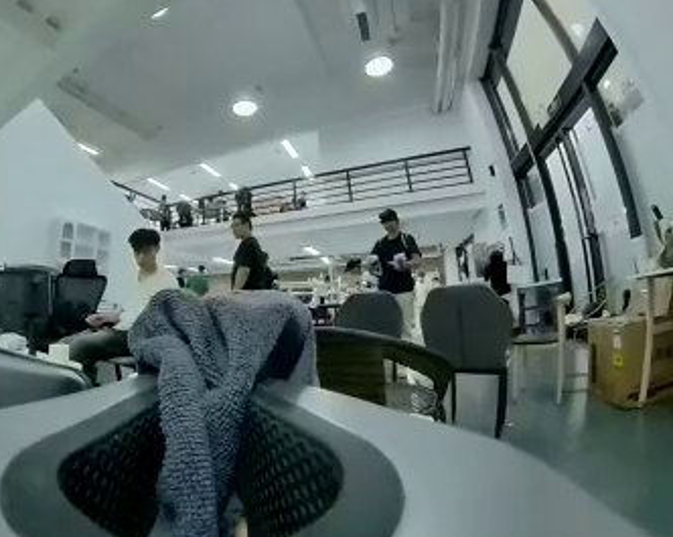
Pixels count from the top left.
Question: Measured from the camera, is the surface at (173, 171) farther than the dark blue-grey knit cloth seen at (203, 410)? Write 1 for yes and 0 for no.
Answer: 1

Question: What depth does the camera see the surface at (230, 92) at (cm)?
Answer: 509.8 cm

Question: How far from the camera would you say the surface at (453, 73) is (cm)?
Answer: 527.5 cm

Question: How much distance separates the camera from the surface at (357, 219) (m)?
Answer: 6.298 m

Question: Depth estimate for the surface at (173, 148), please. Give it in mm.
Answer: 5877 mm

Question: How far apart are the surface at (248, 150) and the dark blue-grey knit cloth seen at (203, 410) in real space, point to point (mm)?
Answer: 7067 mm

